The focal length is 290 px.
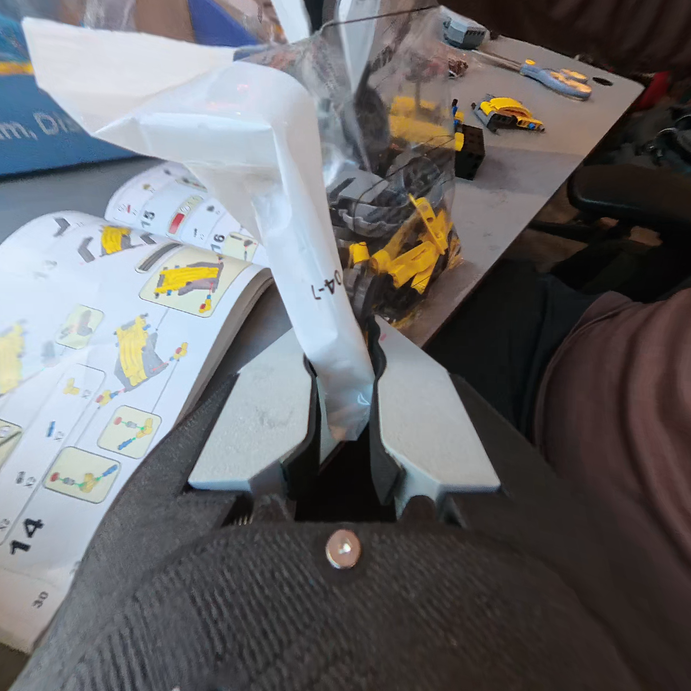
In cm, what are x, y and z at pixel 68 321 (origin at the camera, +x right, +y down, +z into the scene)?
(-13.6, -1.2, 14.5)

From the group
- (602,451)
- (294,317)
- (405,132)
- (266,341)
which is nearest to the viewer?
(294,317)

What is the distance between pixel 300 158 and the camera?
0.223 ft

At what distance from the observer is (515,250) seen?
4.325 ft

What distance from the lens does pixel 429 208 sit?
14.3cm

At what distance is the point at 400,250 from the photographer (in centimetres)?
13.6

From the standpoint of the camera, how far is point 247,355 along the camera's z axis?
0.168m

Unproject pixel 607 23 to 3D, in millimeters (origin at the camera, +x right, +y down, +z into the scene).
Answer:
(195, -239, 214)

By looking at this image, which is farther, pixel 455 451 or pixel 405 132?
pixel 405 132

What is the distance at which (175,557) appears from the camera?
4.9cm

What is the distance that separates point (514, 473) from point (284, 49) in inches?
6.02

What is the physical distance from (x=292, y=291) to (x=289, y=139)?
0.036 meters

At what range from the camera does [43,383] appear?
0.440ft

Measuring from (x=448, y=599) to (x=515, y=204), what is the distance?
32.9cm

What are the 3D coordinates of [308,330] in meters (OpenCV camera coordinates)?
(-0.011, -0.005, 0.091)

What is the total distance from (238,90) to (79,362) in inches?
5.51

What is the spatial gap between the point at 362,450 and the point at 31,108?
30.3 cm

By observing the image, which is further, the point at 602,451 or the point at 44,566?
the point at 602,451

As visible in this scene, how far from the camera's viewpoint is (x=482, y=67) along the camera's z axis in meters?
0.476

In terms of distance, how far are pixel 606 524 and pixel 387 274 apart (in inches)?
9.22

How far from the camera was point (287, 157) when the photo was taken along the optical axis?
6.5cm

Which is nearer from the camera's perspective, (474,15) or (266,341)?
(266,341)

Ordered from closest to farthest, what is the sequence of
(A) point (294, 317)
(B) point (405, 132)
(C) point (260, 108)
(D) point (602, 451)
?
(C) point (260, 108) < (A) point (294, 317) < (B) point (405, 132) < (D) point (602, 451)
